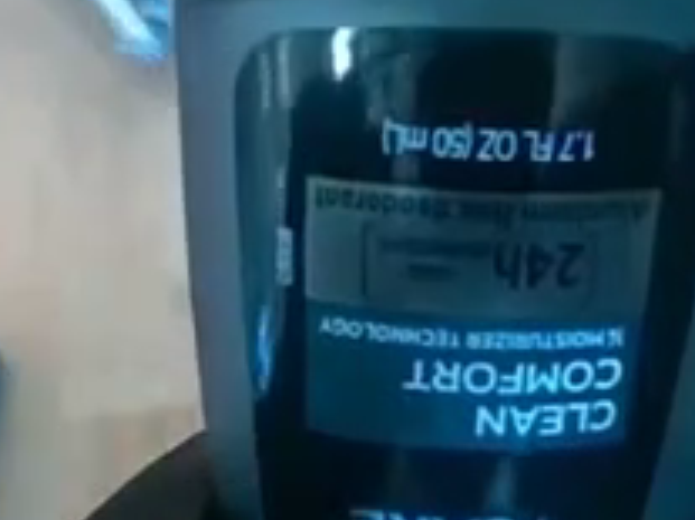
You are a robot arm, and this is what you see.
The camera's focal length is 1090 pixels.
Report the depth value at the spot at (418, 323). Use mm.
74
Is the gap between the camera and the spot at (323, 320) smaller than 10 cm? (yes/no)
Yes
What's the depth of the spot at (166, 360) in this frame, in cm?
17.1
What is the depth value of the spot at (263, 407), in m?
0.081
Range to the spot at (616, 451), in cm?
7.8
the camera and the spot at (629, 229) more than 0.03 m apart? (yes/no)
Yes
